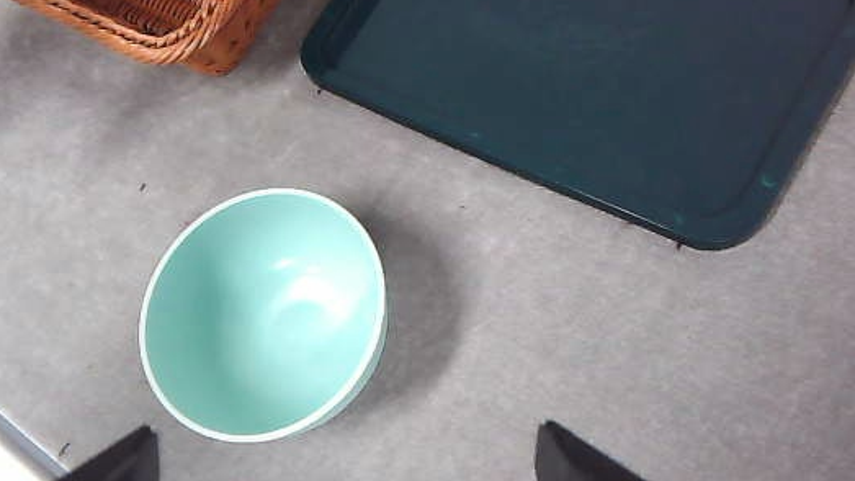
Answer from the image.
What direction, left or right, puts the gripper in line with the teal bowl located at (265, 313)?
It's left for the teal bowl located at (265, 313).
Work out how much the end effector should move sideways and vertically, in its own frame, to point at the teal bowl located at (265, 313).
Move the gripper 4.3 cm left and 8.9 cm down.
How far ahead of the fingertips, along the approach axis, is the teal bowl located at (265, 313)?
25.0 cm.
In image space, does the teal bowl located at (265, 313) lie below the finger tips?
No.
